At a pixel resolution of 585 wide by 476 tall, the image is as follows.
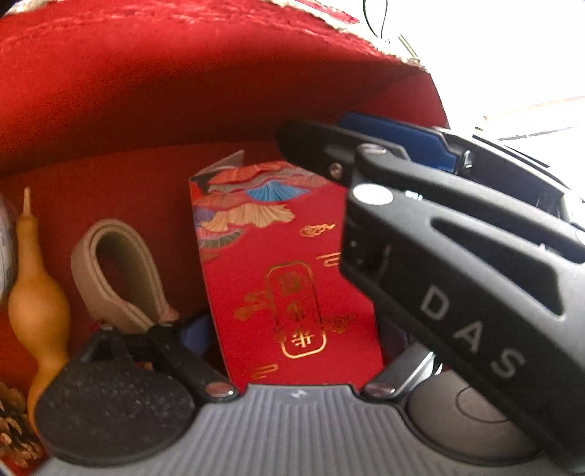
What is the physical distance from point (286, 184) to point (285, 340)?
2.86 inches

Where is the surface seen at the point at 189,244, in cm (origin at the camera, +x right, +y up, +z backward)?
(-7.0, 0.0, -16.2)

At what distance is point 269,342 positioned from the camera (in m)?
0.12

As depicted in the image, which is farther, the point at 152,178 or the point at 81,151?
the point at 152,178

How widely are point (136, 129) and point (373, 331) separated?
163mm

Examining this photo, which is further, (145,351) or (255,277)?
(255,277)

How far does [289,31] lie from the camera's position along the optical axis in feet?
0.26

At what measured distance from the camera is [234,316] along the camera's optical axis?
115mm

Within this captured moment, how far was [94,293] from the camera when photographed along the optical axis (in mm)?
87

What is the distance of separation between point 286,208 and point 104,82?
0.331ft

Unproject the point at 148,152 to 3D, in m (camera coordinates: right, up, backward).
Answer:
(-0.098, 0.058, -0.148)

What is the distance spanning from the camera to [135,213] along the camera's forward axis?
0.14 m

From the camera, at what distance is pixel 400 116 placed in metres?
0.12

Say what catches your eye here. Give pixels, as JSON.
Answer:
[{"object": "yellow gourd", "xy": [37, 304]}, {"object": "pine cone", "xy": [14, 428]}, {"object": "red box", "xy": [146, 91]}]

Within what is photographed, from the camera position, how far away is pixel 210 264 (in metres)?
0.12

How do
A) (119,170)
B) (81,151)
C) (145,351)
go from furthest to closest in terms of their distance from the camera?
(119,170) → (81,151) → (145,351)

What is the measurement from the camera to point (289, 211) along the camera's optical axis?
12.6 centimetres

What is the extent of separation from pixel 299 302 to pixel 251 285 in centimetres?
2.3
